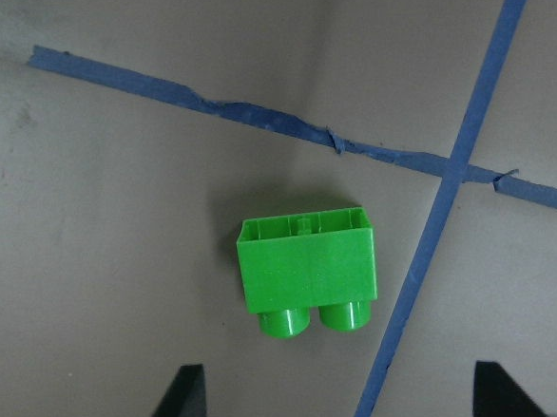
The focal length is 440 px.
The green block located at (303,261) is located 6 cm from the end effector's fingertips.
